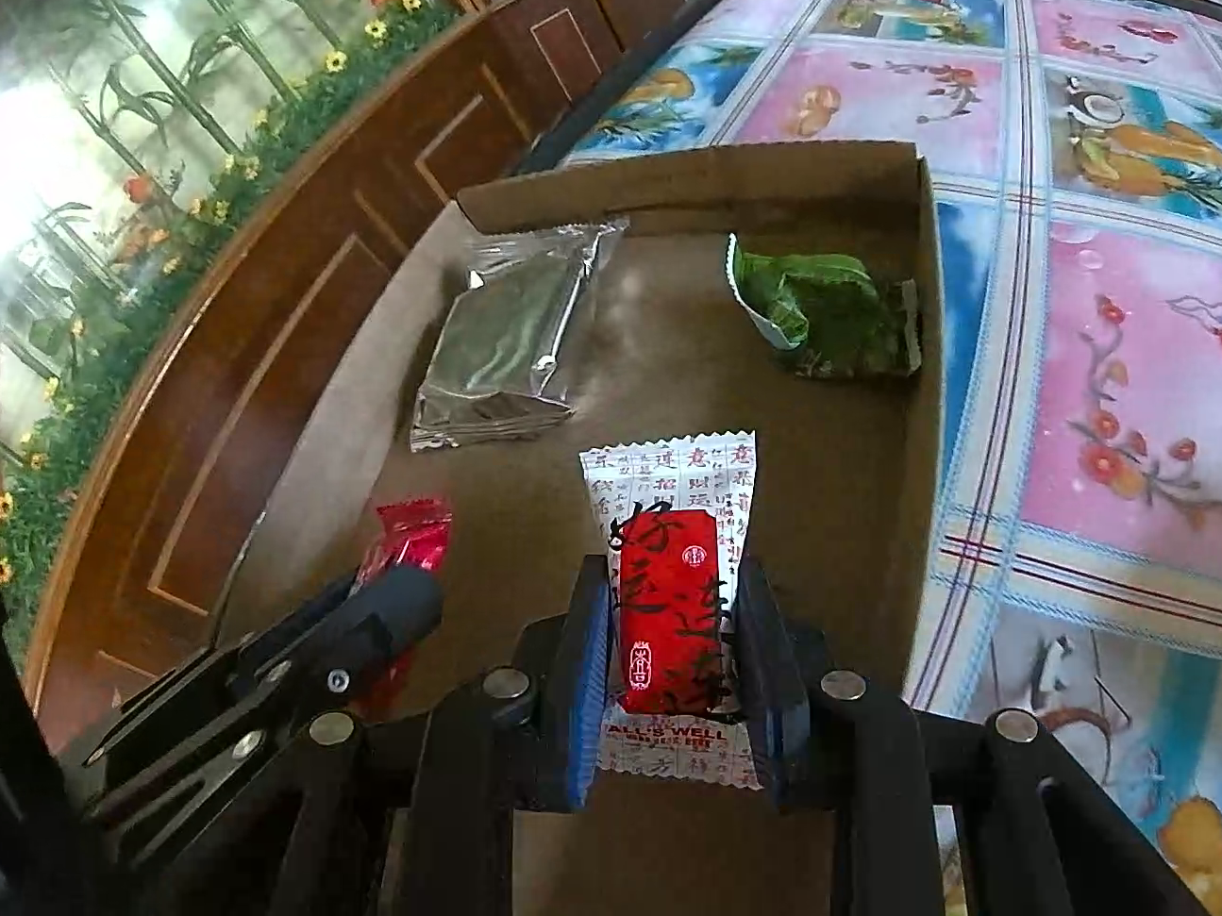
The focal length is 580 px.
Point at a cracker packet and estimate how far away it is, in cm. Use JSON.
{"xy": [671, 505], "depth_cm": 12.0}
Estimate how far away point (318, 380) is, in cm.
85.9
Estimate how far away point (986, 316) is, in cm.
16.5
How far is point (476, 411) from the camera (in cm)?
19.2
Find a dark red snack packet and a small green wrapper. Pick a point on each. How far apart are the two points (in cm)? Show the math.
Dark red snack packet: at (671, 590), depth ≈ 10.9 cm
Small green wrapper: at (833, 322), depth ≈ 15.5 cm
Gap across the image ≈ 7.5 cm
Depth gap = 15.5 - 10.9 = 4.6 cm
Straight-line distance = √(gap across the image² + depth gap²) = √(7.5² + 4.6²) = 8.8 cm
